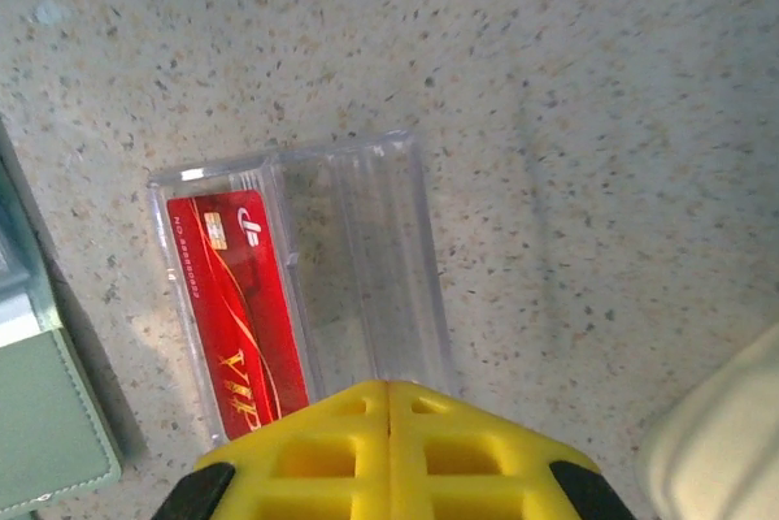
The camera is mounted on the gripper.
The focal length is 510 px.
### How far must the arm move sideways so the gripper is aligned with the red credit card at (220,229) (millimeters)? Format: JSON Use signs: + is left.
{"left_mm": 47}

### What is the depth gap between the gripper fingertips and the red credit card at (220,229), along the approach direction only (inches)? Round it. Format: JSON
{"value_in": 2}

